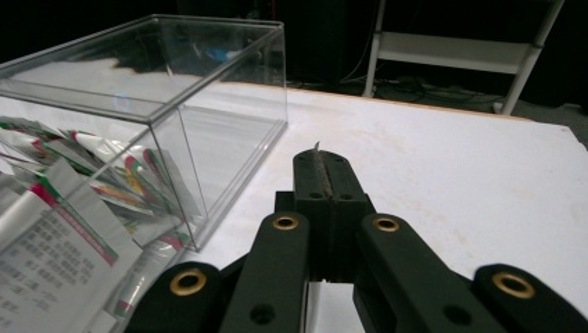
Point to any box, then give the depth in cm.
=> [229, 90], 21.6 centimeters
